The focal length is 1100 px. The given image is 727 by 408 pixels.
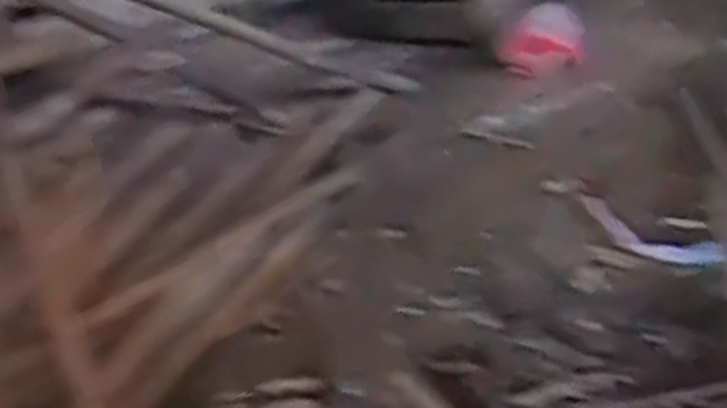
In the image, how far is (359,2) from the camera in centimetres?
189.5

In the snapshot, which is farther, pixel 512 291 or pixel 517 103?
pixel 517 103

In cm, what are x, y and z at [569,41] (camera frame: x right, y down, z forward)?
(30.1, -23.7, 158.4)

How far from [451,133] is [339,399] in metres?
0.59

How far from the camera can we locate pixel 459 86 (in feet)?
5.24

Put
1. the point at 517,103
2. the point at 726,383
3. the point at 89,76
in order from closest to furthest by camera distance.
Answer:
1. the point at 726,383
2. the point at 89,76
3. the point at 517,103

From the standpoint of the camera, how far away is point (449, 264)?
122.1 cm

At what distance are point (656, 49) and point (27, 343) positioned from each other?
1.11 metres

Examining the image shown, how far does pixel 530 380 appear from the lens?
3.397 feet

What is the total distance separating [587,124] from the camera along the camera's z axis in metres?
1.47

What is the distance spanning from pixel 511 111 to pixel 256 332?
538 mm

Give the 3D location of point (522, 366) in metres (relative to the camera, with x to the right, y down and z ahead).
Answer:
(0.151, 0.154, 1.046)

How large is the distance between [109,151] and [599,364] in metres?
0.71

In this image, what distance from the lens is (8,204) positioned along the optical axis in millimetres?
1049

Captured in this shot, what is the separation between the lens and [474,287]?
1.14 meters

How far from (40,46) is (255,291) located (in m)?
0.37

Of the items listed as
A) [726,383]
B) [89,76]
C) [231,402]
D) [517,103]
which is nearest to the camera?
[726,383]

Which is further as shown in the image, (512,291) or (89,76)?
(89,76)

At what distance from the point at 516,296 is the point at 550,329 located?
7.0 centimetres

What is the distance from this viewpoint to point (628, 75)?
1656 mm

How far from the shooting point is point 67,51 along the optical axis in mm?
1273

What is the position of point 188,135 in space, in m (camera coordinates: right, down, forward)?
(-0.232, -0.093, 1.507)
